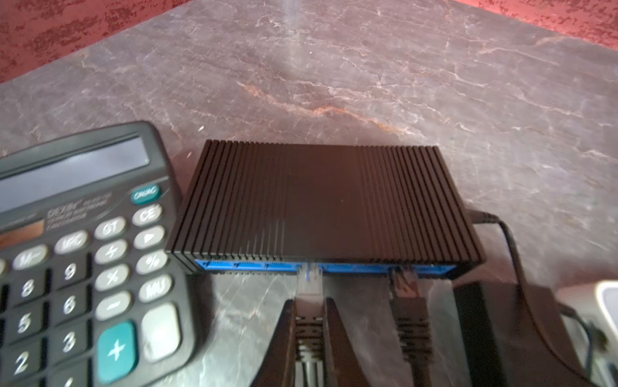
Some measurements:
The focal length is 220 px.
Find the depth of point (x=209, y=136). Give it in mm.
198 millimeters, roughly.
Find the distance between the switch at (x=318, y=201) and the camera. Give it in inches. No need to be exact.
I'd estimate 4 inches.
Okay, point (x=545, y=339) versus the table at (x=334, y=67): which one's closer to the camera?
Point (x=545, y=339).
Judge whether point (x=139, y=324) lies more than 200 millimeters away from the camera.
No
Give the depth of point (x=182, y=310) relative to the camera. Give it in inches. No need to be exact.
Roughly 5 inches from the viewpoint.
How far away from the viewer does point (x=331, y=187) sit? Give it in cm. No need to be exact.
It's about 11 centimeters away.
